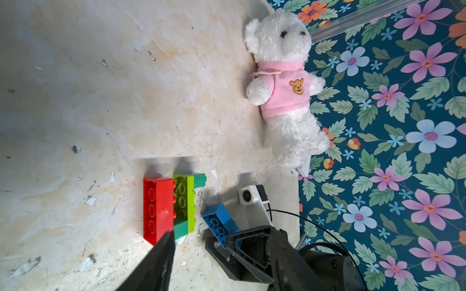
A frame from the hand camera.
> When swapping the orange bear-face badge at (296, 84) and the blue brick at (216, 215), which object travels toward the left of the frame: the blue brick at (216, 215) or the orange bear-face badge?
the orange bear-face badge
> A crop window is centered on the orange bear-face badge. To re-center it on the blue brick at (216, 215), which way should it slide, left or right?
left
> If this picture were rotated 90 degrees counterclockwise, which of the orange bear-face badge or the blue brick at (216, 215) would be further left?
the orange bear-face badge
